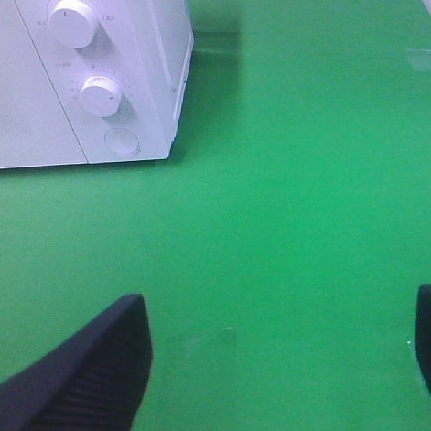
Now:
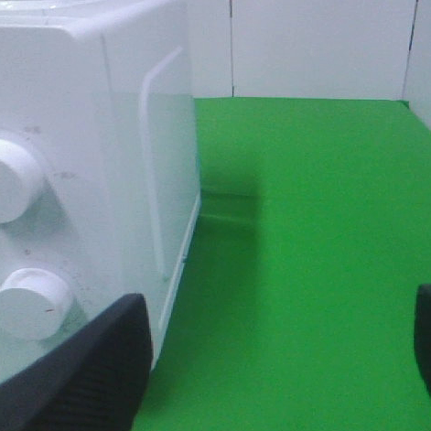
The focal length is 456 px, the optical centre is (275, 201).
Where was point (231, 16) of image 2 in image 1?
out of view
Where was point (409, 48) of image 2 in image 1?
out of view
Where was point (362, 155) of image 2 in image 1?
out of view
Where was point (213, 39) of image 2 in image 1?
out of view
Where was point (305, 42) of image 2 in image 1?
out of view
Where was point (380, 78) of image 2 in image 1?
out of view
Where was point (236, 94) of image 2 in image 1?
out of view
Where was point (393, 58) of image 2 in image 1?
out of view
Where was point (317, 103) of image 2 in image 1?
out of view
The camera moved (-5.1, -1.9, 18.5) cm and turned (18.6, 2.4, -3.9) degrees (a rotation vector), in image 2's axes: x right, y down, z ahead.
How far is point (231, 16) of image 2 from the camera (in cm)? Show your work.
Match in image 1: out of view, so can't triangulate
Depth: about 80.4 cm
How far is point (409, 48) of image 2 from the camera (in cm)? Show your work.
Match in image 1: out of view, so can't triangulate
Depth: about 83.1 cm
